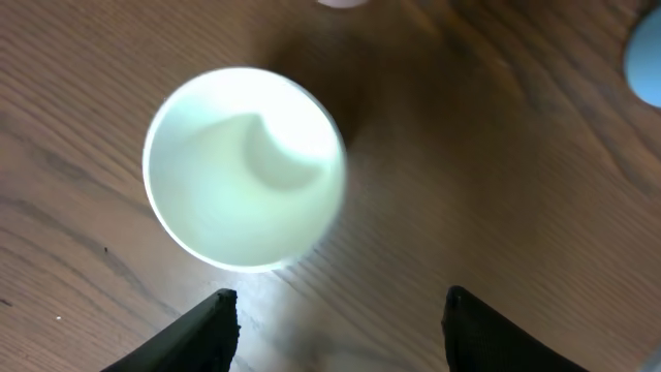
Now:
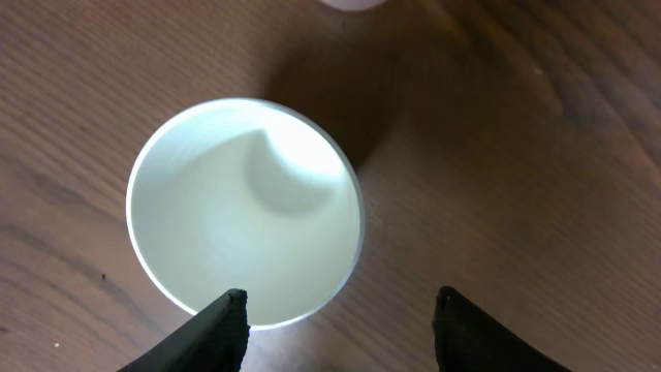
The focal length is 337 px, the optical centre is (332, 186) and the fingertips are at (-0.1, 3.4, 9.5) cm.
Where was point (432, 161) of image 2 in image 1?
[409, 140]
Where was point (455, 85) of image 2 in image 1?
[430, 74]
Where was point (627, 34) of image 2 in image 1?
[576, 34]
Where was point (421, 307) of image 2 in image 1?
[401, 278]
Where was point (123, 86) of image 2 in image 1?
[133, 72]
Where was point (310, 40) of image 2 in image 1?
[302, 34]
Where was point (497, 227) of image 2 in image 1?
[465, 201]
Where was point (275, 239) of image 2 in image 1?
[266, 211]
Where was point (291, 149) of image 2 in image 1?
[285, 131]
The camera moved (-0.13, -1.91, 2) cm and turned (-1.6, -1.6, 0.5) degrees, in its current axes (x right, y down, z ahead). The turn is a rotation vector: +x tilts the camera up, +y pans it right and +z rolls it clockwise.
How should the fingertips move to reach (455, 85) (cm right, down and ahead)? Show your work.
Same point in image 1: (430, 74)
Lens distortion: small
With the camera's turn undone = (430, 74) rotated by (1.6, 1.6, -0.5) degrees = (440, 62)
Parallax in y = 62 - 85 = -23 px
Pixels from centre = 62 - 186 = -124 px
Depth = (focal length * move down - pixels from centre * move ahead) / parallax = (337 * (-1.91) - (-124) * 2) / (-23) = (-643.67 - (-248)) / (-23) = -395.67 / (-23) = 17.2 cm
Right of the camera = (x - centre x) * depth / focal length = (455 - 332) * 17.2 / 337 = 6.3 cm
Down from the camera = (y - centre y) * depth / focal length = (85 - 186) * 17.2 / 337 = -5.2 cm
Offset = (right, down, depth) - fingertips = (6.3, -5.2, 17.2) - (-0.1, 3.4, 9.5) = (6.4, -8.6, 7.7) cm
Would the fingertips close on that exact spot? no
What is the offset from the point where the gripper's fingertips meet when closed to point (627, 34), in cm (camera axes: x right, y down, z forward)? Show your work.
Same point in image 1: (576, 34)
Lens distortion: small
With the camera's turn undone = (576, 34) rotated by (1.6, 1.6, -0.5) degrees = (593, 17)
Parallax in x = 593 - 627 = -34 px
Pixels from centre = 593 - 332 = 261 px
Depth = (focal length * move right - pixels from centre * move ahead) / parallax = (337 * (-0.13) - 261 * 2) / (-34) = (-43.81 - 522) / (-34) = -565.81 / (-34) = 16.6 cm
Right of the camera ≈ 14.7 cm
Down from the camera ≈ -7.6 cm
Offset = (right, down, depth) - fingertips = (14.7, -7.6, 16.6) - (-0.1, 3.4, 9.5) = (14.8, -11.0, 7.1) cm
Would the fingertips close on that exact spot? no
